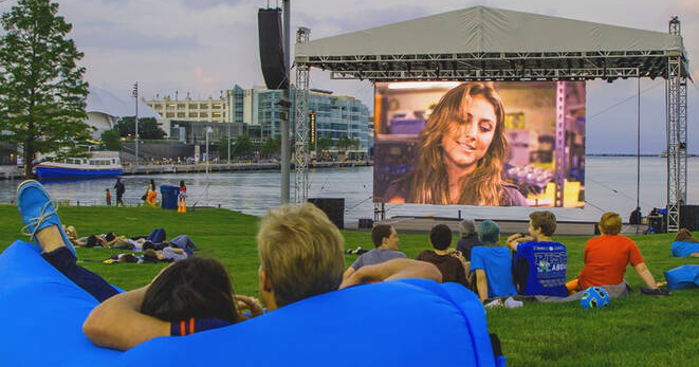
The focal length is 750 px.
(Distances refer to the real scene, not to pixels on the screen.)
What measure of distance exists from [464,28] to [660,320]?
15.5 metres

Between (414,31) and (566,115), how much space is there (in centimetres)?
478

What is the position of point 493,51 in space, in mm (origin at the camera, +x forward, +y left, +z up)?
(19859, -3842, 3533)

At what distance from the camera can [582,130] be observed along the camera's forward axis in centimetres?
2054

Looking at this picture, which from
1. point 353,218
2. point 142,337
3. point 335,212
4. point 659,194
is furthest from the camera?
point 659,194

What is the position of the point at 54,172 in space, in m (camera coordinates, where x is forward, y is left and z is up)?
(71.81, 28.02, 1.06)

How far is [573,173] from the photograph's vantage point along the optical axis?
20.6 meters

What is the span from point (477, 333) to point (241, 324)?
2.36ft

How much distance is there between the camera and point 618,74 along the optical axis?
2092cm

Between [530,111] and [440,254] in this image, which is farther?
[530,111]

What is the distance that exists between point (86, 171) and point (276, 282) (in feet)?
259

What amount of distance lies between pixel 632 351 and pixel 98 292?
3.04 metres

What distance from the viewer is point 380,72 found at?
876 inches

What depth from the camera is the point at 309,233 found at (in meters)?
2.30

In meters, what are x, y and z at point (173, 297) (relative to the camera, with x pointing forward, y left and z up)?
(2.41, 0.55, -0.36)

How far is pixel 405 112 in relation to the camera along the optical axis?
70.7 feet

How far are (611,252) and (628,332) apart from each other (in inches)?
64.5

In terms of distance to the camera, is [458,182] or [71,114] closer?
[458,182]

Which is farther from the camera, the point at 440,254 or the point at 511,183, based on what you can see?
the point at 511,183

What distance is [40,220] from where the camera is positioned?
3.28 metres

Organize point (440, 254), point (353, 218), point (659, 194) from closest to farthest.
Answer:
point (440, 254), point (353, 218), point (659, 194)

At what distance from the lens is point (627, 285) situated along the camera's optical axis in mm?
6891

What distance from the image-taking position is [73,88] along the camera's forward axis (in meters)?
30.4
